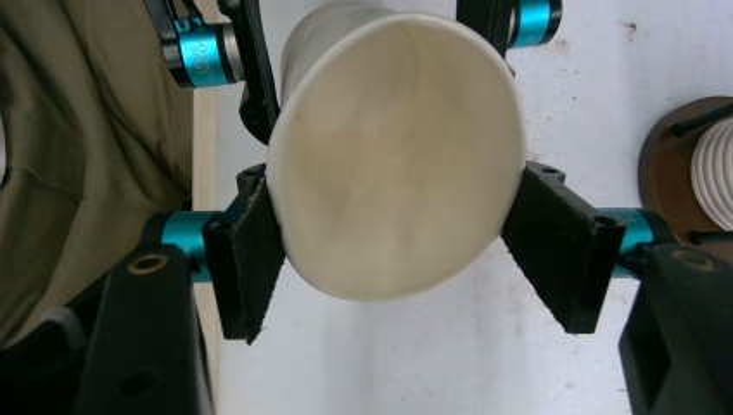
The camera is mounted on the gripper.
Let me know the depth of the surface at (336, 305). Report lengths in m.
0.205 meters
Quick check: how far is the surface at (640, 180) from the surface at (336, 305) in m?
0.197 meters
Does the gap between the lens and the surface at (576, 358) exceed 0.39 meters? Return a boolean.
false
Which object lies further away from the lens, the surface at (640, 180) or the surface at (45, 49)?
the surface at (45, 49)
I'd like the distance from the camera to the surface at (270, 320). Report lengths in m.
0.201 meters
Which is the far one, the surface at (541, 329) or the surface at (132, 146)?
the surface at (132, 146)
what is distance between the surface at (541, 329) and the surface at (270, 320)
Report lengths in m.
0.152 meters
